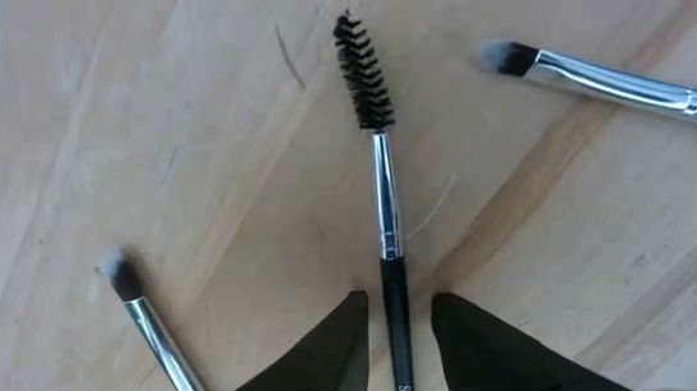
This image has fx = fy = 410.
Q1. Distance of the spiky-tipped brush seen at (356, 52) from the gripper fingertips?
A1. 63 mm

